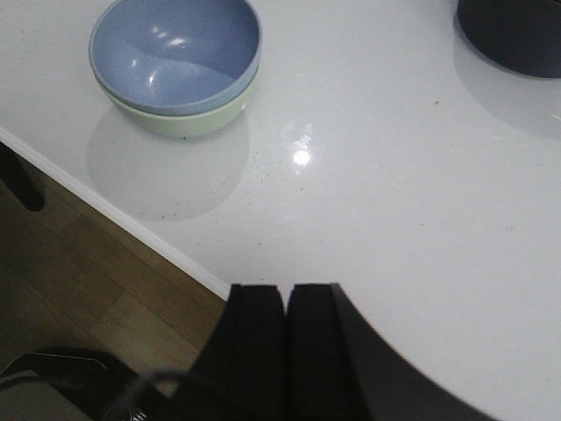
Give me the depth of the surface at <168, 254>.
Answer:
0.336 metres
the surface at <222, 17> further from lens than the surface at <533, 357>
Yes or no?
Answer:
Yes
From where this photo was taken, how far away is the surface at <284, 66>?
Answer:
0.436 metres
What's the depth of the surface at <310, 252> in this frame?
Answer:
0.343 metres
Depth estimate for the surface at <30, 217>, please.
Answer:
1.236 metres
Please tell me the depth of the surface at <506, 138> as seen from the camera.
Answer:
0.410 metres
